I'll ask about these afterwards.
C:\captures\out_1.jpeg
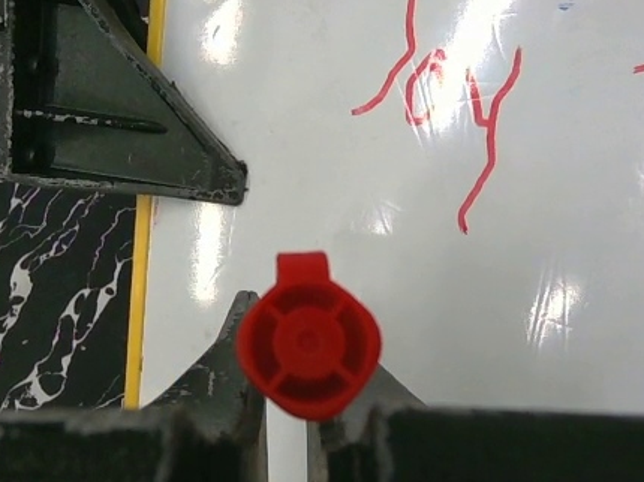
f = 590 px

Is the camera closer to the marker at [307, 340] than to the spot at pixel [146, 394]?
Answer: Yes
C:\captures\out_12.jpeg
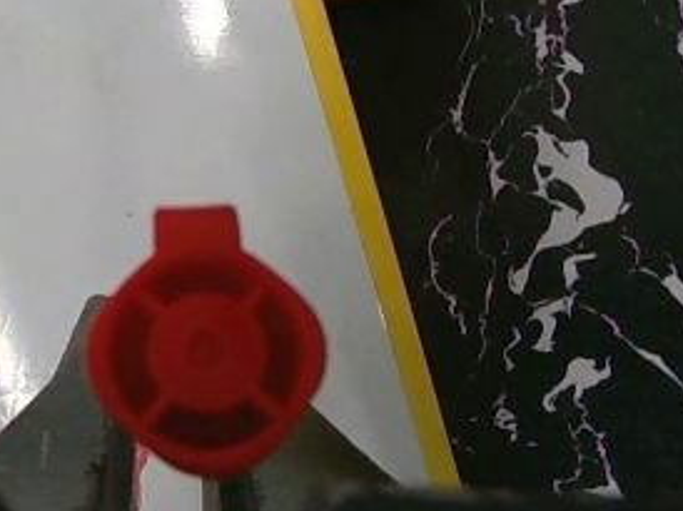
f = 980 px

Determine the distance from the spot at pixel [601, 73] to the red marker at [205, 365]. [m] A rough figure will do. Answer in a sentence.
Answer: The red marker at [205, 365] lies at a distance from the spot at pixel [601, 73] of about 0.30 metres.
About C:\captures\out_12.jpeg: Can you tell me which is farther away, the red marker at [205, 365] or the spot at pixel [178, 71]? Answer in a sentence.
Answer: From the camera's viewpoint, the farther of the red marker at [205, 365] and the spot at pixel [178, 71] is the spot at pixel [178, 71].
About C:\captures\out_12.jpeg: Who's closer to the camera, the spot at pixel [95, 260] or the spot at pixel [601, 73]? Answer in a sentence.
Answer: Comparing the spot at pixel [95, 260] with the spot at pixel [601, 73], the nearer to the camera is the spot at pixel [95, 260].
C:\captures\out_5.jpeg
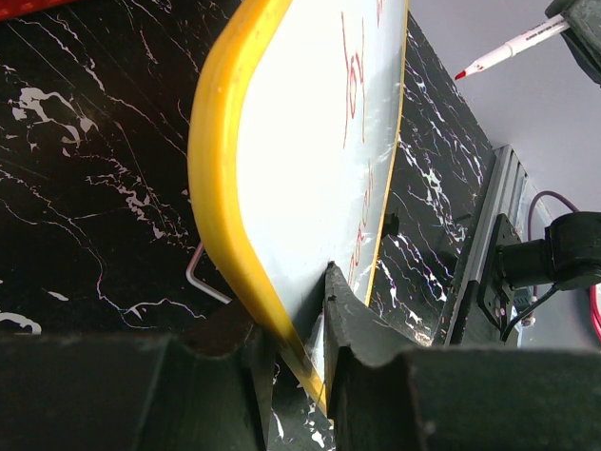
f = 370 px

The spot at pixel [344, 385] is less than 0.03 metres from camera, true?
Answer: No
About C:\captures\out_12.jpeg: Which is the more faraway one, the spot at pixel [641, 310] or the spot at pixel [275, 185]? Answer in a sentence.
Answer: Looking at the spot at pixel [641, 310] and the spot at pixel [275, 185], the one further back is the spot at pixel [641, 310].
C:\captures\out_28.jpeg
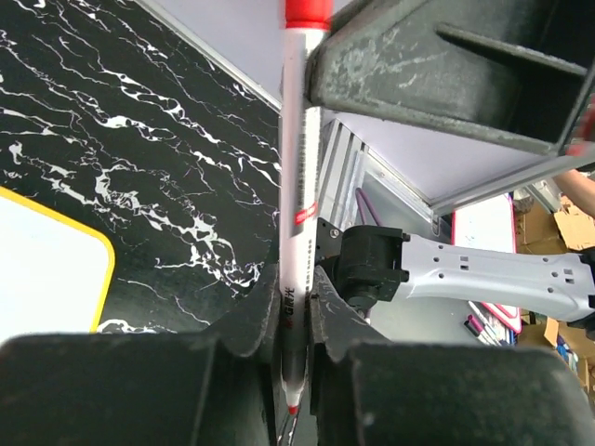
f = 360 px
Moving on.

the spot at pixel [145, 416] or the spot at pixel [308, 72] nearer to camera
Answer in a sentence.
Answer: Comparing the spot at pixel [145, 416] and the spot at pixel [308, 72], the smaller distance from the camera belongs to the spot at pixel [145, 416].
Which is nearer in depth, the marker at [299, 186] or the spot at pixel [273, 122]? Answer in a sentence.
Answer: Between the spot at pixel [273, 122] and the marker at [299, 186], the nearer to the camera turns out to be the marker at [299, 186].
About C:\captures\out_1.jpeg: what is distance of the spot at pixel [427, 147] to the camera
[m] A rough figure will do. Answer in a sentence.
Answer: The distance between the lens and the spot at pixel [427, 147] is 0.20 metres.
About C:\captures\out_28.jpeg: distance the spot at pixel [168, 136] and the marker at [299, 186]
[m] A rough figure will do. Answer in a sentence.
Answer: Taking depth into account, the spot at pixel [168, 136] and the marker at [299, 186] are 0.40 metres apart.
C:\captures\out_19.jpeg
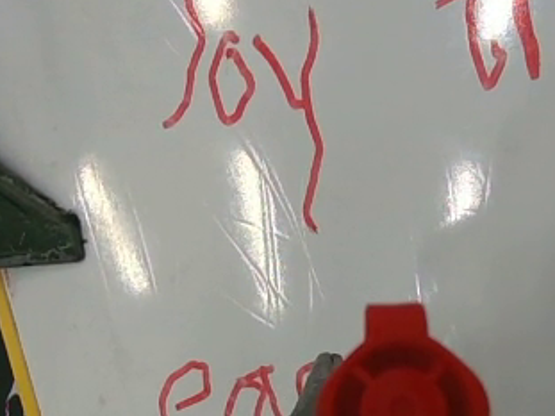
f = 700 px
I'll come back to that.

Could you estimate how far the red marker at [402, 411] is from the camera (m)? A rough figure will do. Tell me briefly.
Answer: The red marker at [402, 411] sits 0.06 metres from the camera.
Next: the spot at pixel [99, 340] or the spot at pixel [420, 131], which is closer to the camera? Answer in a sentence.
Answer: For the spot at pixel [99, 340] versus the spot at pixel [420, 131], closer to the camera is the spot at pixel [420, 131].
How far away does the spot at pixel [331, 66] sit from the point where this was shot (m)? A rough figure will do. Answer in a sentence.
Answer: The distance from the camera to the spot at pixel [331, 66] is 0.20 metres.
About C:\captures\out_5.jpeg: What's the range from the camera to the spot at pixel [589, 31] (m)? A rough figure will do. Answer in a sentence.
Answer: Relative to the camera, the spot at pixel [589, 31] sits at a depth of 0.22 metres.
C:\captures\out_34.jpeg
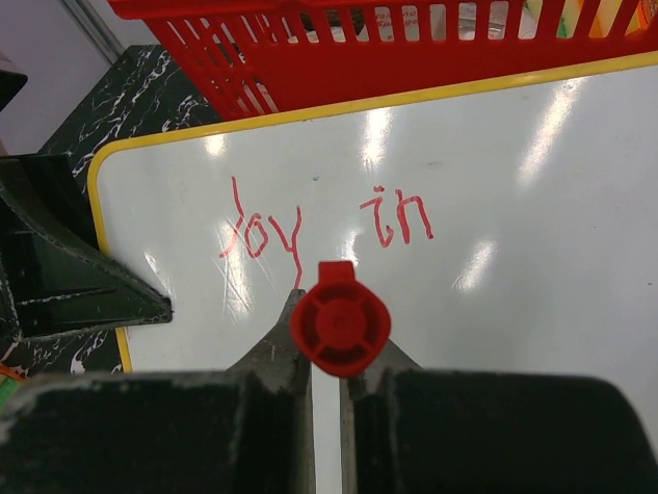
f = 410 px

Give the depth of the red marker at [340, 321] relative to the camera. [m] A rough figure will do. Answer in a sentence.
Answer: From where the picture was taken, the red marker at [340, 321] is about 0.06 metres away.
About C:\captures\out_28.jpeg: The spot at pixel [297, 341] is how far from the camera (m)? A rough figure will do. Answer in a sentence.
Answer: From the lens, the spot at pixel [297, 341] is about 0.12 metres away.
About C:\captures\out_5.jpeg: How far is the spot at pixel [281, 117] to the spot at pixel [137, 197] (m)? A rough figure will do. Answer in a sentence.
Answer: A straight line from the spot at pixel [281, 117] to the spot at pixel [137, 197] would be 0.19 metres long.
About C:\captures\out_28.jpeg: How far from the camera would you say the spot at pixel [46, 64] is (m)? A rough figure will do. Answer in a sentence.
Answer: As far as I can tell, the spot at pixel [46, 64] is 0.38 metres from the camera.
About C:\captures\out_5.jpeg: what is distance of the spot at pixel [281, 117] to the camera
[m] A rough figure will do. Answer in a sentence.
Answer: From the lens, the spot at pixel [281, 117] is about 0.09 metres away.
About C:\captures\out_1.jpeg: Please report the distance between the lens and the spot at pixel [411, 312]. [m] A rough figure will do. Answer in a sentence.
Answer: The spot at pixel [411, 312] appears at a camera distance of 0.20 metres.
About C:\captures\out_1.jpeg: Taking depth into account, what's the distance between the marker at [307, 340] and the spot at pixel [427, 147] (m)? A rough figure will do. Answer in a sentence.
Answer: The 3D distance between the marker at [307, 340] and the spot at pixel [427, 147] comes to 0.14 metres.
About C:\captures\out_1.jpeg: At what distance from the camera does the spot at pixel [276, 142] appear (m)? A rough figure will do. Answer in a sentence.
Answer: Along the camera's viewing axis, the spot at pixel [276, 142] is 0.21 metres out.
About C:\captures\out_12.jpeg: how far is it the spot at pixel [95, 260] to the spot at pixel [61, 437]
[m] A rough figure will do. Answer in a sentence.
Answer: The actual distance between the spot at pixel [95, 260] and the spot at pixel [61, 437] is close to 0.12 metres.
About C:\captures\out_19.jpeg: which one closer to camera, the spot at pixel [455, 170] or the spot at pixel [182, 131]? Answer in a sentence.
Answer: Out of the spot at pixel [455, 170] and the spot at pixel [182, 131], closest to the camera is the spot at pixel [455, 170].
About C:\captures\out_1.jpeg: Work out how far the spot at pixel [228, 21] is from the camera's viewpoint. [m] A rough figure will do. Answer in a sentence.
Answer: The spot at pixel [228, 21] has a depth from the camera of 0.21 metres.
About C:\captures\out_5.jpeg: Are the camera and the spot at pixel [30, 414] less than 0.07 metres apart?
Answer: Yes
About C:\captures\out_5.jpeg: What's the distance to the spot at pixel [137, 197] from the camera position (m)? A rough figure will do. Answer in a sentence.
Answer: The picture puts the spot at pixel [137, 197] at a depth of 0.24 metres.
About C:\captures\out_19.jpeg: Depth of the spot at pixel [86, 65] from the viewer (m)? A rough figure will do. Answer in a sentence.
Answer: The distance between the camera and the spot at pixel [86, 65] comes out to 0.23 metres.
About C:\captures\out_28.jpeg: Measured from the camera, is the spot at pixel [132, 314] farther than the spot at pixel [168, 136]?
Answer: No
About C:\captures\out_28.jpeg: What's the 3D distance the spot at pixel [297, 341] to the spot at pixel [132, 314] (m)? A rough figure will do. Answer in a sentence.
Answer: The spot at pixel [297, 341] and the spot at pixel [132, 314] sit about 0.30 metres from each other.
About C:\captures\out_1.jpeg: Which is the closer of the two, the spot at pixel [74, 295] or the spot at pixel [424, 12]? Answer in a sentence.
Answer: In the depth comparison of the spot at pixel [74, 295] and the spot at pixel [424, 12], the closer one is the spot at pixel [424, 12].
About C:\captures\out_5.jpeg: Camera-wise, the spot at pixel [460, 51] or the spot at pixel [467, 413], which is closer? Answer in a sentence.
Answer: Of the spot at pixel [460, 51] and the spot at pixel [467, 413], the one in front from the camera's view is the spot at pixel [467, 413].
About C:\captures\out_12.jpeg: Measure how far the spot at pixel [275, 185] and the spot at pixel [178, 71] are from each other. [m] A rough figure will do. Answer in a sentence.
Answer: The spot at pixel [178, 71] lies at a distance from the spot at pixel [275, 185] of about 0.03 metres.
